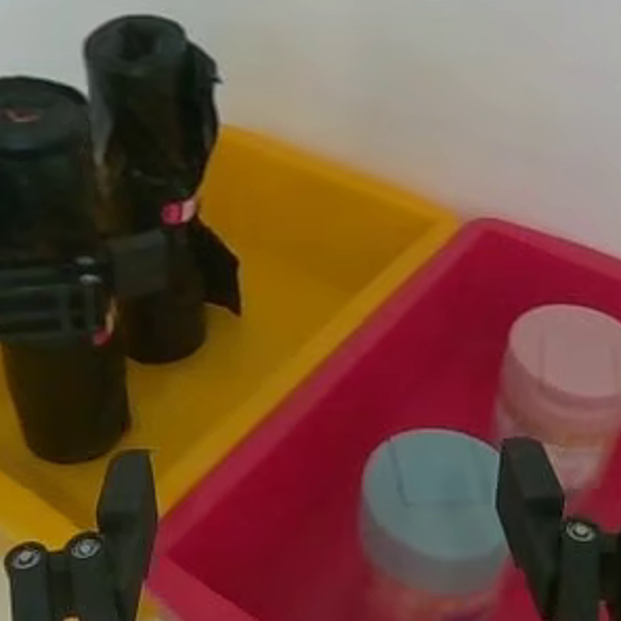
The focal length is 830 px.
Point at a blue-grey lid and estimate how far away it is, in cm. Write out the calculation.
Pixel: (431, 529)
Opposite edges: (435, 429), (435, 592)
Size in the image = 592 - 429 = 163 px
Actual size ≈ 5.0 cm
Distance = focal length * actual size / size in the image = 830 * 5.0 / 163 = 25.5 cm
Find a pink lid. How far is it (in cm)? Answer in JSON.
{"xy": [571, 355], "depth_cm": 29.9}
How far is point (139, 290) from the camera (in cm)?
26.7
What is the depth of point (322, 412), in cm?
30.2
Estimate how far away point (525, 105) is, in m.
0.370
